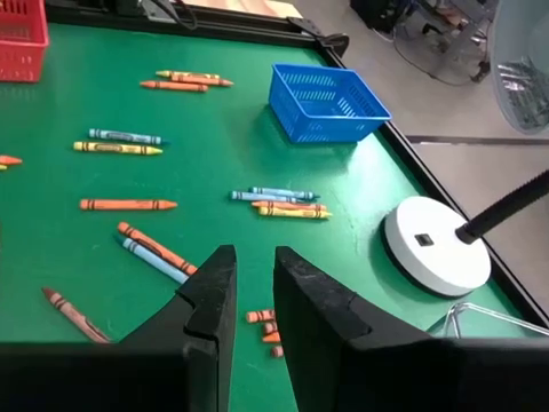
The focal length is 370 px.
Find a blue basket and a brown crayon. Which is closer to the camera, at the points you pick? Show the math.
Blue basket: pixel (313, 121), depth ~ 46.8 cm
Brown crayon: pixel (60, 302), depth ~ 28.5 cm
Comparison: 28.5 < 46.8
Closer: brown crayon
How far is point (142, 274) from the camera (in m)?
0.326
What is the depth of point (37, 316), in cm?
27.9
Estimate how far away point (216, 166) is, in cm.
43.6
